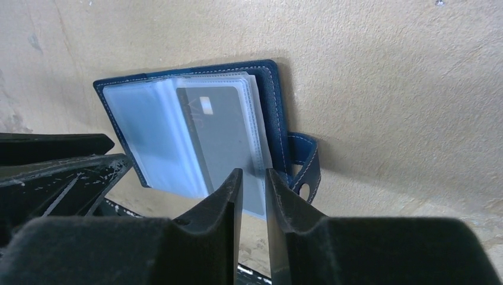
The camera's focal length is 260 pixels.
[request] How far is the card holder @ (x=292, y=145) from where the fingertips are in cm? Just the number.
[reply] 2.8
